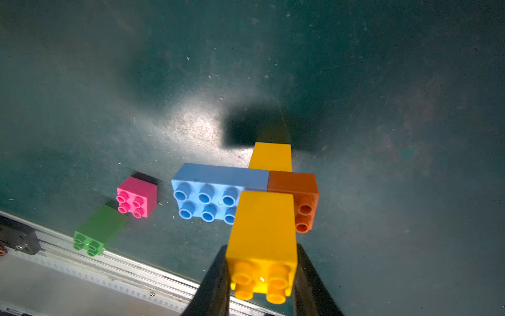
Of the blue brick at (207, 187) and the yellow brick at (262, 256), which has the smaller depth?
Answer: The yellow brick.
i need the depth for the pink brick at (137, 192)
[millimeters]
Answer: 189 millimeters.
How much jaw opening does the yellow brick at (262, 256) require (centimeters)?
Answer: 2.9 centimeters.
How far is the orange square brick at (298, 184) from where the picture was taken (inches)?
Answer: 4.1 inches.
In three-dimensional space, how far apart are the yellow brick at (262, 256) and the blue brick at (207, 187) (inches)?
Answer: 2.0 inches.
